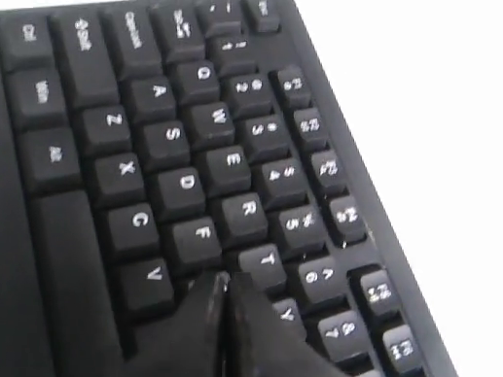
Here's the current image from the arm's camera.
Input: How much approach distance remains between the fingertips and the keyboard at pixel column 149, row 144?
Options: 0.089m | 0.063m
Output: 0.063m
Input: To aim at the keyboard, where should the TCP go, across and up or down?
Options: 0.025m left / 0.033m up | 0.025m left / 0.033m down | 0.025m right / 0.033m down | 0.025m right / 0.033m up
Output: 0.025m left / 0.033m up
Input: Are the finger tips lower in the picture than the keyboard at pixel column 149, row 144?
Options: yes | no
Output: yes
